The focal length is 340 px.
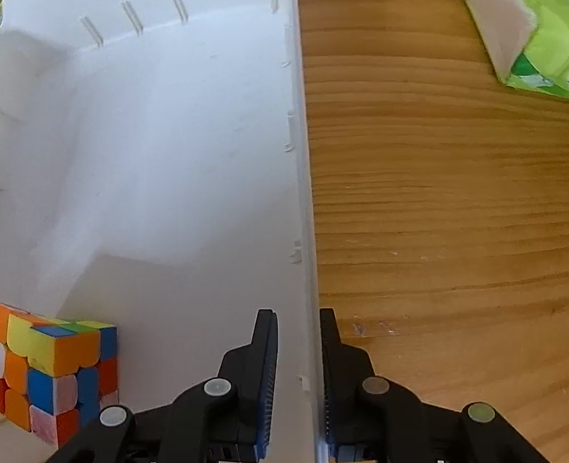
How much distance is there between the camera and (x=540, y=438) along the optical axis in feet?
0.501

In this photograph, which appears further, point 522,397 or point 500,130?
point 500,130

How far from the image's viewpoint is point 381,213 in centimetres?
19.6

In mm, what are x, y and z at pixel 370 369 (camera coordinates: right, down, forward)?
(23, 37, 86)

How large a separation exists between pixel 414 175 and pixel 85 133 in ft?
0.713

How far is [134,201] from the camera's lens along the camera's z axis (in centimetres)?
18.5

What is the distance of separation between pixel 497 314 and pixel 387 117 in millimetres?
144

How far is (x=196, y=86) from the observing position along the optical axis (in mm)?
195

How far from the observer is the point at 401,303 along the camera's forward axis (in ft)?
0.603

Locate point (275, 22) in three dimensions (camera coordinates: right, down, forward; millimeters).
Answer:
(-7, -140, 200)

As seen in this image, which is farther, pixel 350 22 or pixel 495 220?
pixel 350 22

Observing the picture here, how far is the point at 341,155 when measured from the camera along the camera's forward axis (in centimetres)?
20.5

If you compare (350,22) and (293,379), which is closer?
(293,379)

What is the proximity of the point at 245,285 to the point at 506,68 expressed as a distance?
0.227 m

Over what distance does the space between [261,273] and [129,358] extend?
88 millimetres

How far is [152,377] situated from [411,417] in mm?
143

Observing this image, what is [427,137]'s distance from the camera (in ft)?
0.667

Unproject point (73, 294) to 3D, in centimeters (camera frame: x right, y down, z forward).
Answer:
(-12.8, 3.8, 17.8)

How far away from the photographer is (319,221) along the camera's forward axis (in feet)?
0.647

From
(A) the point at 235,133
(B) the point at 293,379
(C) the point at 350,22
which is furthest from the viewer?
(C) the point at 350,22

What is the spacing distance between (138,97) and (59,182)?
0.254 feet

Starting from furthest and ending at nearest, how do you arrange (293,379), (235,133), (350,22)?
(350,22), (235,133), (293,379)

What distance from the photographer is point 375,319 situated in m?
0.183
